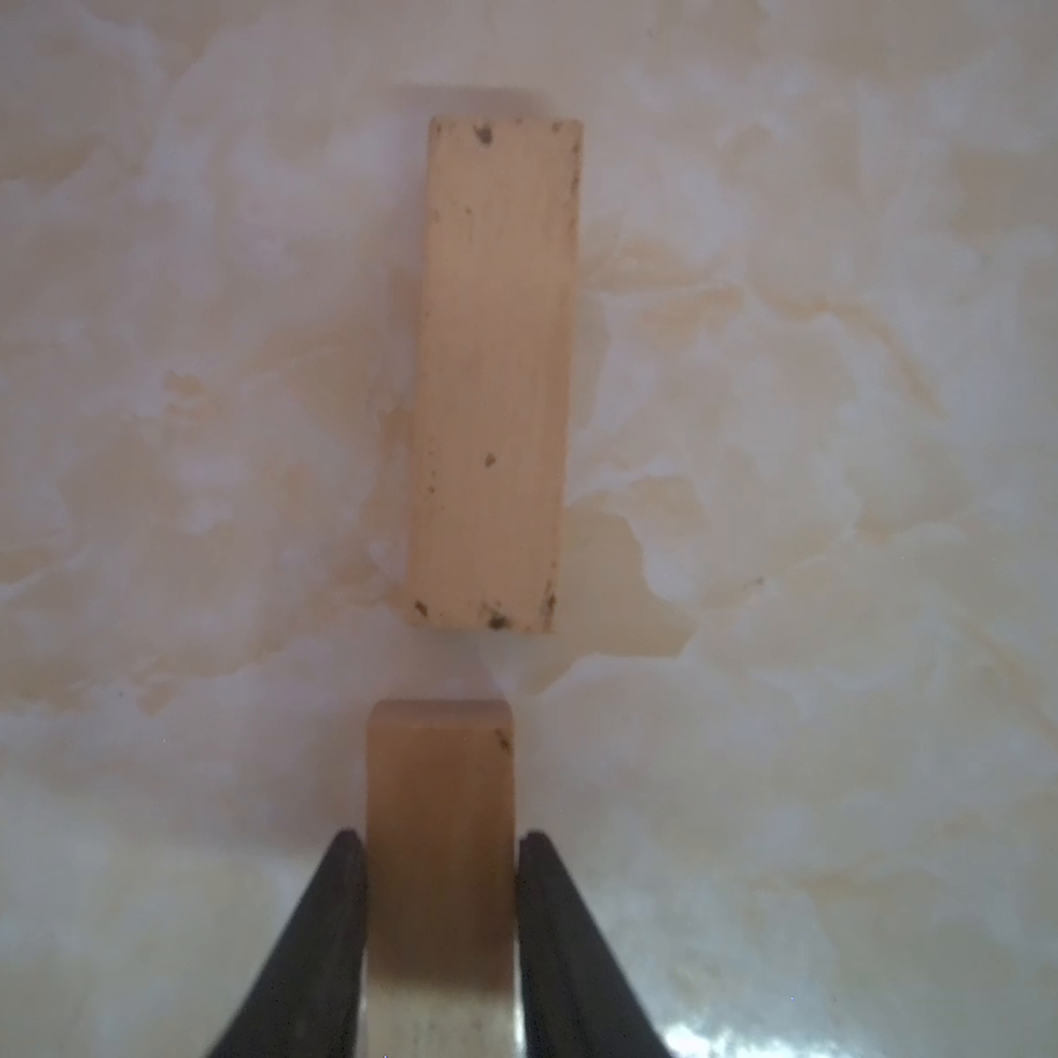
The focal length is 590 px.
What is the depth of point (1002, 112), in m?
0.103
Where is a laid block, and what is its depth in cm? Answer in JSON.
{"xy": [491, 366], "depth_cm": 9.3}
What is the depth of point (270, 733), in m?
0.109
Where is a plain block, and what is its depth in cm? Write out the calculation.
Pixel: (438, 778)
Opposite edges: (368, 879), (513, 879)
Size in pixels = 513 - 368 = 145 px
Physical size ≈ 2.1 cm
Distance from the camera = focal length × physical size / size in pixels = 590 × 2.1 / 145 = 8.5 cm
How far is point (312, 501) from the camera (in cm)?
10.8
